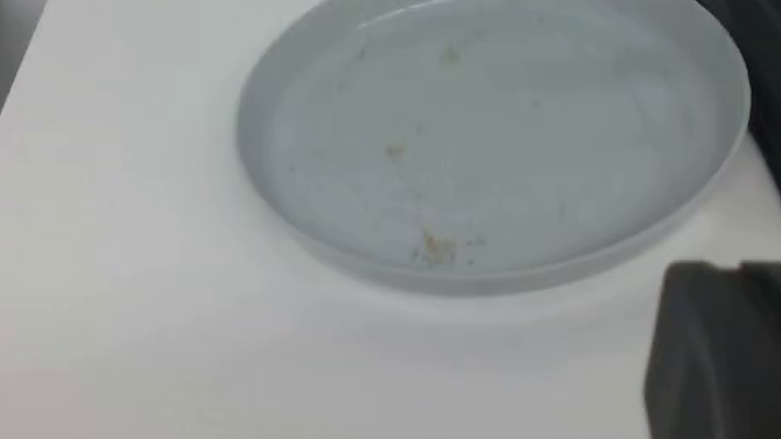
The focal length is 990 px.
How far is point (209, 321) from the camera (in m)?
0.339
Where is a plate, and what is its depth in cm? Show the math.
Position in the image: (492, 120)
Edge pixels: (239, 139), (749, 105)
Apparent size = sqrt((749 - 239)^2 + (139 - 105)^2) = 511 px
Real size: about 19.3 cm
Depth = focal length * real size / apparent size = 990 * 19.3 / 511 = 37.4 cm
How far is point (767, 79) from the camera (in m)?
0.367
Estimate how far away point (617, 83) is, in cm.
40.5
